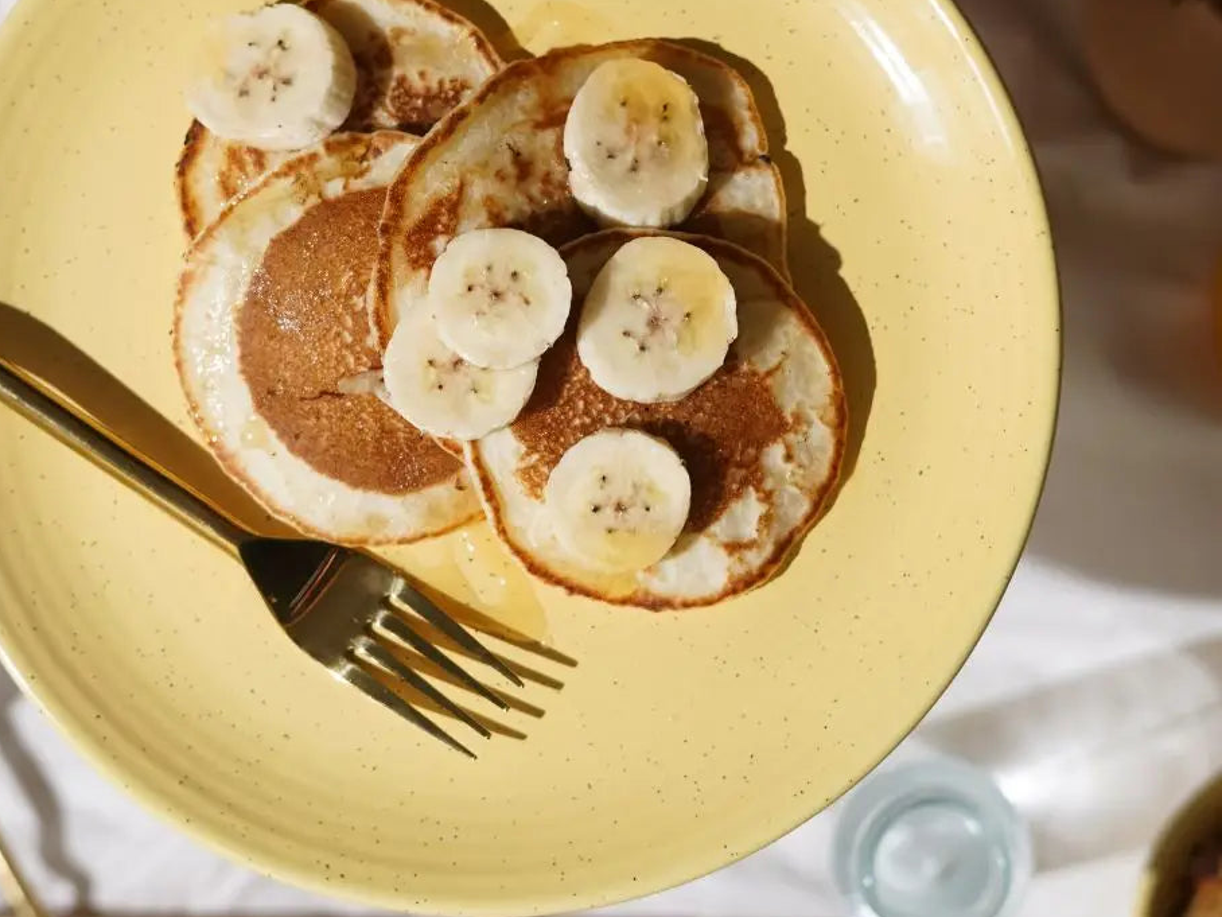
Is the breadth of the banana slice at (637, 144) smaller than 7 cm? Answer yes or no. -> Yes
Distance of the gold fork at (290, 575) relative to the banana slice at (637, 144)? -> Approx. 13.7 cm
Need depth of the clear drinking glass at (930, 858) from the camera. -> Approx. 59.8 cm
